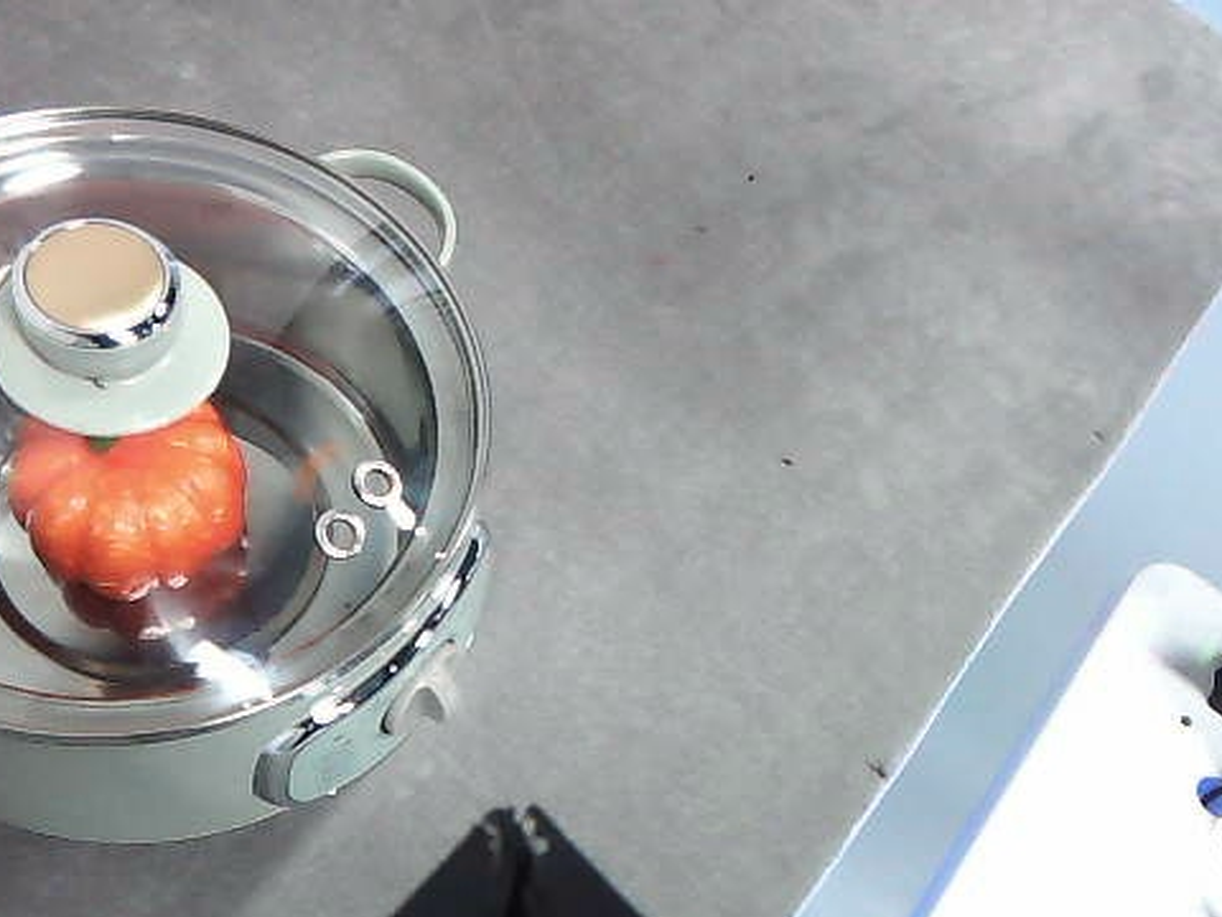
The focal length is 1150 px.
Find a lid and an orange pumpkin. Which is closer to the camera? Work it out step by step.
Lid: pixel (98, 413), depth ≈ 34.4 cm
Orange pumpkin: pixel (126, 515), depth ≈ 39.5 cm
Depths: 34.4 < 39.5
Answer: lid
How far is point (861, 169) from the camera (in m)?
0.675
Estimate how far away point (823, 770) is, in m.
0.517
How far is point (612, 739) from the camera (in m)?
0.507
